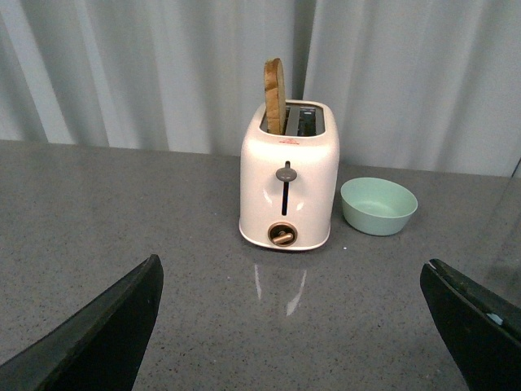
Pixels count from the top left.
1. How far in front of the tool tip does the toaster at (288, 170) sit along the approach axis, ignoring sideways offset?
10 in
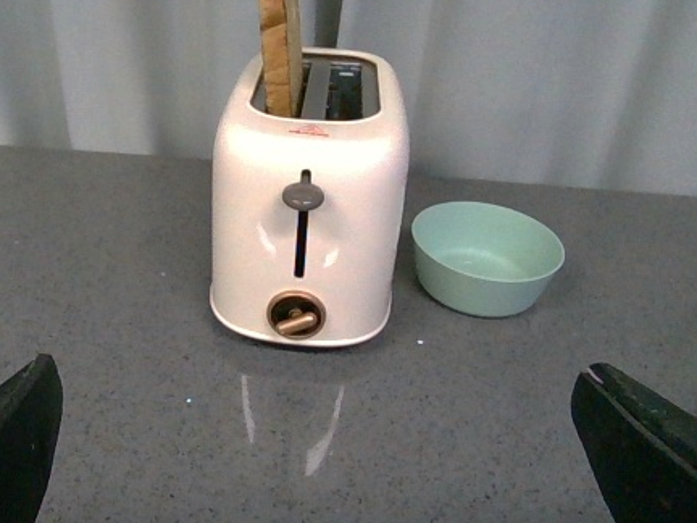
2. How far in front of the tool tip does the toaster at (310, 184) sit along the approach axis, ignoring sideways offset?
10 in
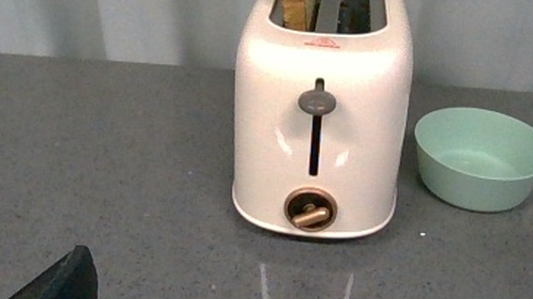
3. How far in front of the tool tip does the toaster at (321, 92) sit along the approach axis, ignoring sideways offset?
10 in
